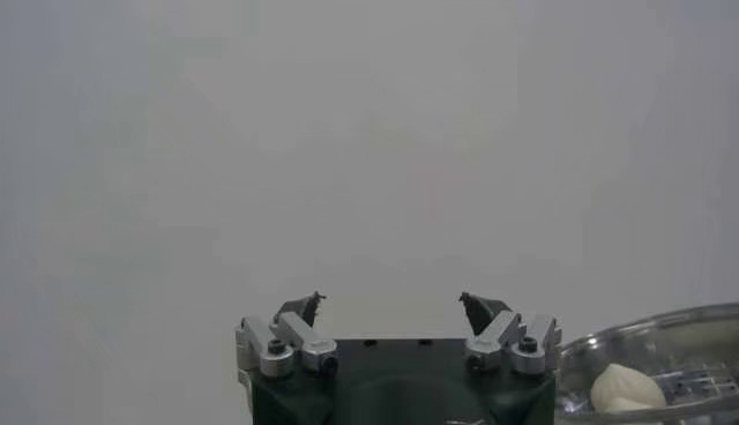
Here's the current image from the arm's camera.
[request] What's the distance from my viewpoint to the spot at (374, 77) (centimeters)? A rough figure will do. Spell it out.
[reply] fifty-nine centimetres
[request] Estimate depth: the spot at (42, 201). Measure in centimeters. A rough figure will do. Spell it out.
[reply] fifty-nine centimetres
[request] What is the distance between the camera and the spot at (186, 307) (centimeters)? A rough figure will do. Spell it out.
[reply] fifty-nine centimetres
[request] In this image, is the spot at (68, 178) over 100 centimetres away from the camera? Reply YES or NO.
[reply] NO
